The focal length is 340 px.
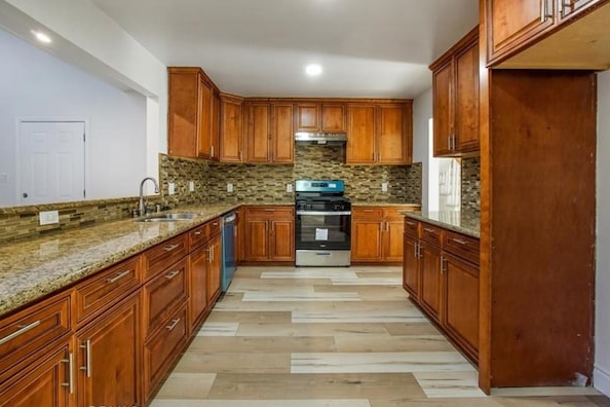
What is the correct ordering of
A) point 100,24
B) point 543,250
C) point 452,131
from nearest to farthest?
point 543,250 → point 100,24 → point 452,131

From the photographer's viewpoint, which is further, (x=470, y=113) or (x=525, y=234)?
(x=470, y=113)

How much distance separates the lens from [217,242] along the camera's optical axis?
3122mm

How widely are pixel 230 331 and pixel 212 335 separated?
0.14 meters

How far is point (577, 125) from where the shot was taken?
1870 millimetres

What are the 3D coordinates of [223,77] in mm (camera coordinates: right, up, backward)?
(-910, 1405, -3839)

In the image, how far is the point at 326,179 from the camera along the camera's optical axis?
5.17 meters

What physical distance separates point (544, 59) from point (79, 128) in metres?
4.45

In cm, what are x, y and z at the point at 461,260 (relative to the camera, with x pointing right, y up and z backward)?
(102, -37, -224)

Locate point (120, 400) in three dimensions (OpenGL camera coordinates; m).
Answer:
(-0.75, -0.80, -1.40)

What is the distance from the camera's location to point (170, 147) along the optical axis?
352 cm

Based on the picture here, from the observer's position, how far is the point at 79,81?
13.0 ft

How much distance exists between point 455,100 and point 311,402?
8.00 feet

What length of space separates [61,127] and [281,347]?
3.62 m

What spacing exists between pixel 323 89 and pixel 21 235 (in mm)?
3504

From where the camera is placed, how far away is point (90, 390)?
3.87 ft

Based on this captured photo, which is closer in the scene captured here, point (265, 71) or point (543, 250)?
point (543, 250)

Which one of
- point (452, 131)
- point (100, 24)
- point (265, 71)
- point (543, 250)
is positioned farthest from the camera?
point (265, 71)

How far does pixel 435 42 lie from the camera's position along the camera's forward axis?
2.84m

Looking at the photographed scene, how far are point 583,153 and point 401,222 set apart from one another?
9.31ft

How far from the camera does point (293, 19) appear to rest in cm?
244

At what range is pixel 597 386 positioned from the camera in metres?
1.87

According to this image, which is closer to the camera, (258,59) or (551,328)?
(551,328)
